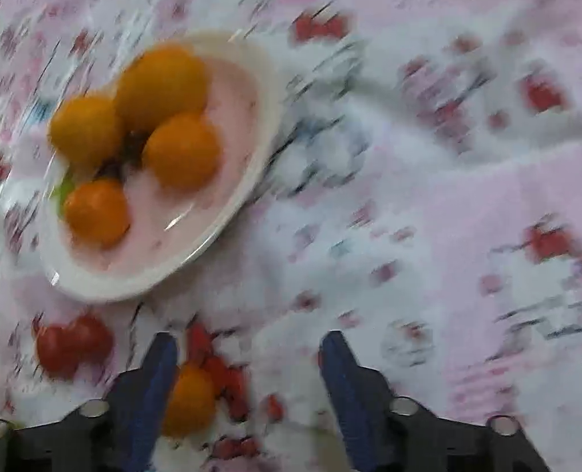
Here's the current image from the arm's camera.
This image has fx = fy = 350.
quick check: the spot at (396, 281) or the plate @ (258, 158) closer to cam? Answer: The spot at (396, 281).
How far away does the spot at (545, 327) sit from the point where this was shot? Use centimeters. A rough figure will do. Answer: Around 11 centimeters.
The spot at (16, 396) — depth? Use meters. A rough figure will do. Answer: Around 0.19 meters.
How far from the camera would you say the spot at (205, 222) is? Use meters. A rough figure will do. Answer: Around 0.18 meters.
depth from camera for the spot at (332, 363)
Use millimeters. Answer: Around 103 millimeters.
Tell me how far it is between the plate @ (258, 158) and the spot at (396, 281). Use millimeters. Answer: Around 84 millimeters.
